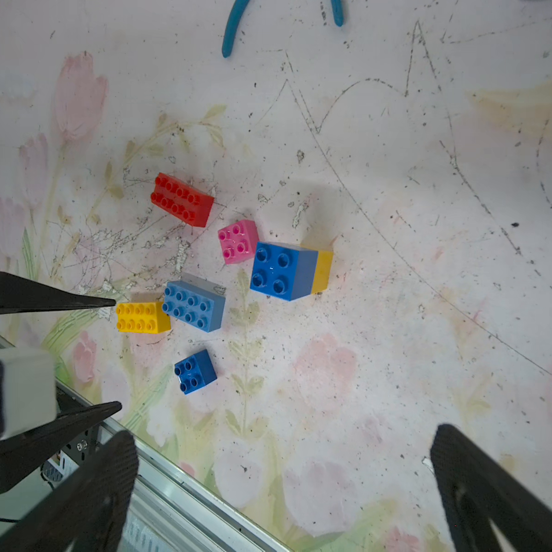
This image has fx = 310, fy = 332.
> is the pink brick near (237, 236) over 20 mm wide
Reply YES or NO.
YES
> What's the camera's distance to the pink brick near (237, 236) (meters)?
0.284 m
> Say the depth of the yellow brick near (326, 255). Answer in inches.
9.9 in
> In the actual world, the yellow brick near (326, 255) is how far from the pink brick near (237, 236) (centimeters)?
8.6 cm
